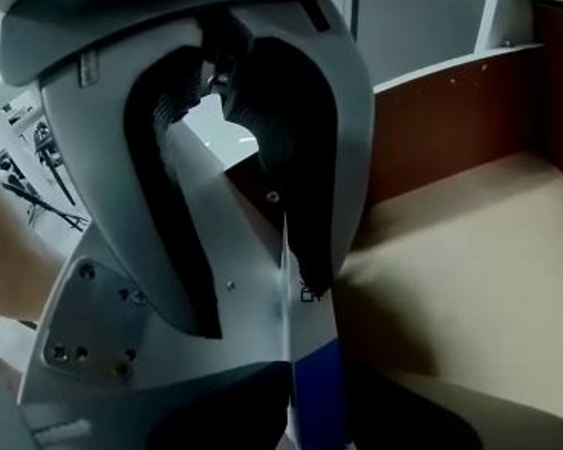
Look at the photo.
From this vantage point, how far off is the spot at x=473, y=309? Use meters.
0.112m.
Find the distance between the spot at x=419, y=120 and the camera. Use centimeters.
14.9cm.
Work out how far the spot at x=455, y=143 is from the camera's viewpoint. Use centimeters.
15.6cm.
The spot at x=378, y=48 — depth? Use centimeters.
40.4cm.
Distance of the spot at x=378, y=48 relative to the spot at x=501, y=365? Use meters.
0.564m.
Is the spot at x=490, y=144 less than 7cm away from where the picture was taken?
No.
